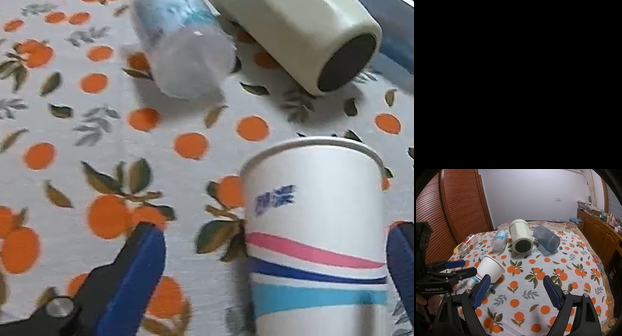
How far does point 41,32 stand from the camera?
0.998 feet

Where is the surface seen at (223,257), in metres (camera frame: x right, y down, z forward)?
(0.008, 0.045, 0.192)

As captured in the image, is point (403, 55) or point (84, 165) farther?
point (403, 55)

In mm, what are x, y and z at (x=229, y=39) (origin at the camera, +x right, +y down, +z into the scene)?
(13, -81, 234)

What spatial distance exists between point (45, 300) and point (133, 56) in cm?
19.0

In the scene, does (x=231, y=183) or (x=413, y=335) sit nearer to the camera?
(x=413, y=335)

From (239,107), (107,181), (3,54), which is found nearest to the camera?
(107,181)

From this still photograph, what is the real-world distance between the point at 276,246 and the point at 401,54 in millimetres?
227

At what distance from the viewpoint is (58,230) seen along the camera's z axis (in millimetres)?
196

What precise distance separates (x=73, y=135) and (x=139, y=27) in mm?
86

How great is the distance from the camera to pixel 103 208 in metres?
0.206

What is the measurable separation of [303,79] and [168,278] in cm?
15.4

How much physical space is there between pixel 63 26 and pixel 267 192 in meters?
0.256

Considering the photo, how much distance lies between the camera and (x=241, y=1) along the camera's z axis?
26.0 cm

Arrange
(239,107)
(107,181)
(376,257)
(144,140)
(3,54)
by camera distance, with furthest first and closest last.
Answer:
(3,54) → (239,107) → (144,140) → (107,181) → (376,257)

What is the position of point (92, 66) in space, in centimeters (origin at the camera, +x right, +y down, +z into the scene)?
(-8.9, -7.4, 27.8)

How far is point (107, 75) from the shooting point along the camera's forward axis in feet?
0.892

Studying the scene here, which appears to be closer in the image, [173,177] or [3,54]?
[173,177]

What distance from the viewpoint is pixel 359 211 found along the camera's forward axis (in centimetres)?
13.9

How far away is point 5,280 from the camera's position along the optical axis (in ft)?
0.576

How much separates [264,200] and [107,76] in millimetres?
173

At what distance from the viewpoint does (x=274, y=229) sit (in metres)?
0.144

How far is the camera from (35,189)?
210 mm
